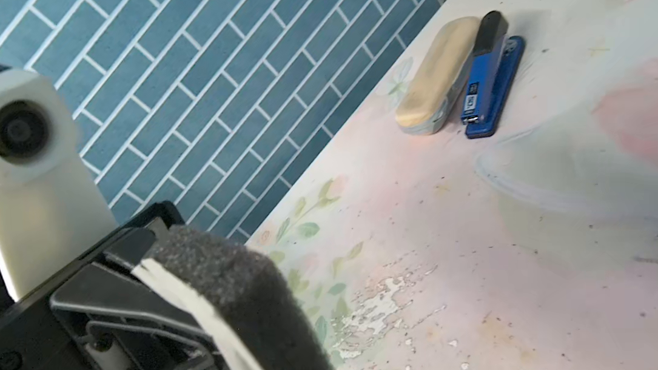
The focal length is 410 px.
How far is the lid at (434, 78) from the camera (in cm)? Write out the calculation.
Real span ≈ 16.9 cm
Edge pixels: (409, 127), (468, 17)
Apparent span = √((468 - 409)² + (127 - 17)²) = 125 px
Distance from the camera = focal length × real span / apparent span = 410 × 16.9 / 125 = 55.4 cm
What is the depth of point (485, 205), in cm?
44.6
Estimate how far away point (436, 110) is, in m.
0.530
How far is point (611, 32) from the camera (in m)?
0.462
